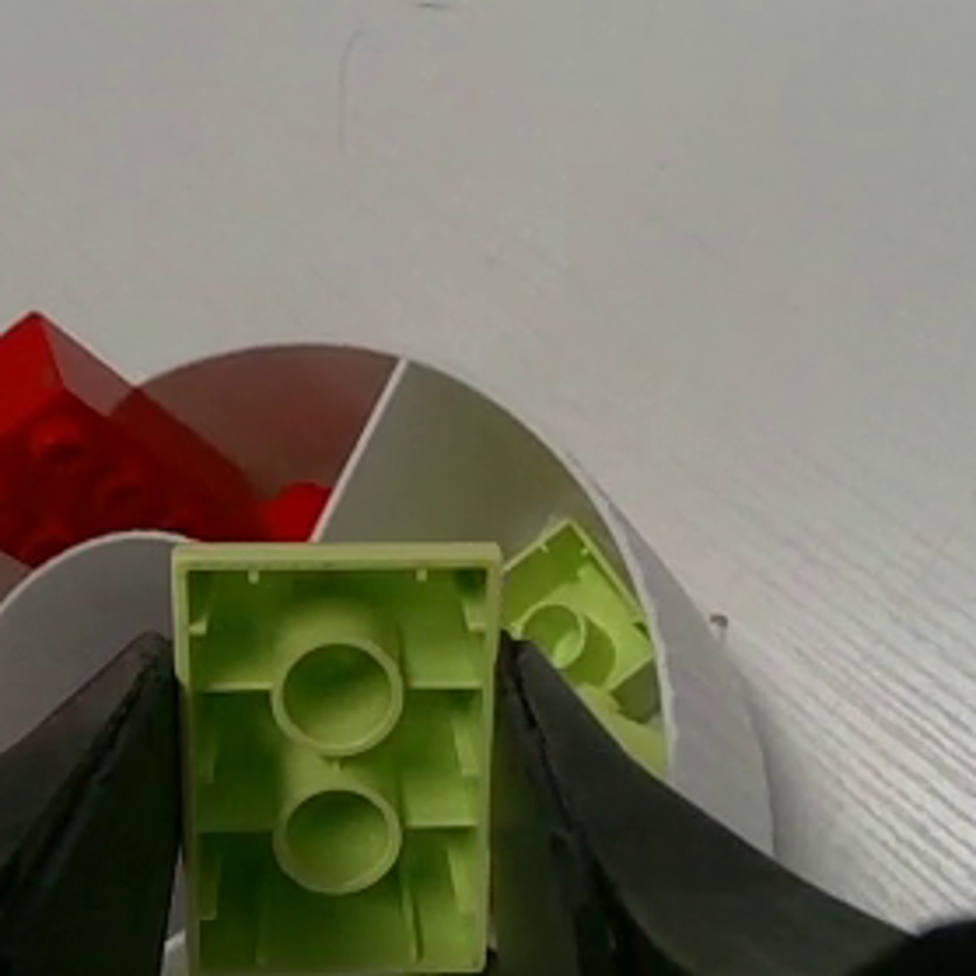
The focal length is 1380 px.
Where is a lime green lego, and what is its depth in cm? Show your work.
Location: (334, 666)
Opposite edges: (337, 550), (337, 974)
Apparent size = 974 - 550 = 424 px
Physical size ≈ 4.4 cm
Depth = focal length · physical size / apparent size = 1380 · 4.4 / 424 = 14.3 cm
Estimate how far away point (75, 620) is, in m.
0.211
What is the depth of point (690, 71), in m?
0.330
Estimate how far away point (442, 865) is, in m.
0.141
